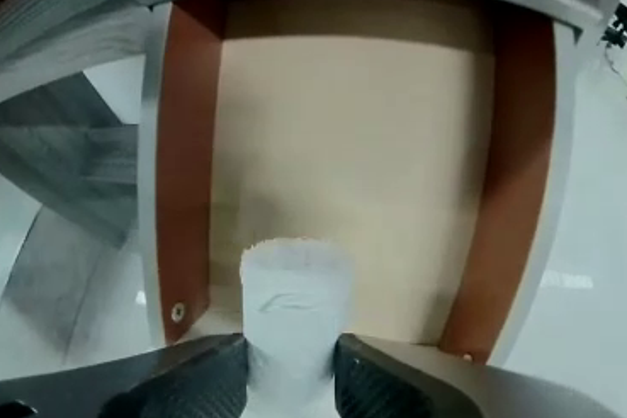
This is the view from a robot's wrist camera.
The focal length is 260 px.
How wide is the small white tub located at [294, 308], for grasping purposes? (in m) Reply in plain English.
The real-world width of the small white tub located at [294, 308] is close to 0.040 m.

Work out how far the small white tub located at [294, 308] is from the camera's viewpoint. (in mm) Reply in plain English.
Seen from the camera, the small white tub located at [294, 308] lies at a depth of 88 mm.

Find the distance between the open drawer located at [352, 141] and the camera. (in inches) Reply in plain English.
The distance from the camera to the open drawer located at [352, 141] is 5.6 in.

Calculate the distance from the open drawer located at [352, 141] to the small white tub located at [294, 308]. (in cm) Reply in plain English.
Straight-line distance, the open drawer located at [352, 141] to the small white tub located at [294, 308]: 9.7 cm.

